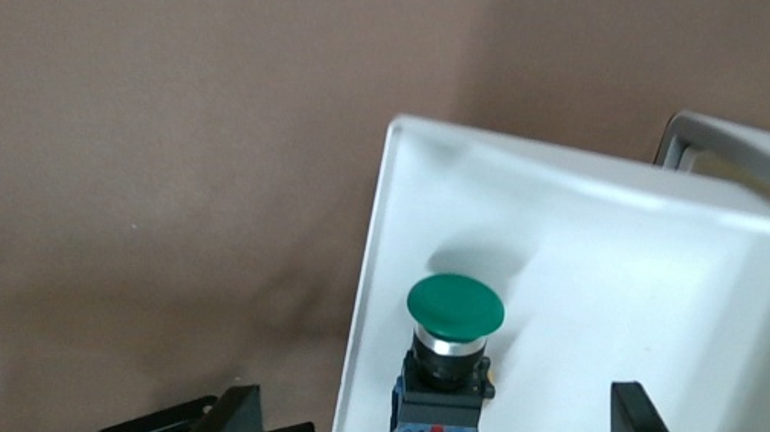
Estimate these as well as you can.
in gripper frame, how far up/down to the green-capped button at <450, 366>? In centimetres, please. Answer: Move the gripper 2.0 centimetres down.
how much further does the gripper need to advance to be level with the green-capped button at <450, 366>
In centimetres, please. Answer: 6.2 centimetres along the approach axis.
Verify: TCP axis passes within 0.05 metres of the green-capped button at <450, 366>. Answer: Yes.
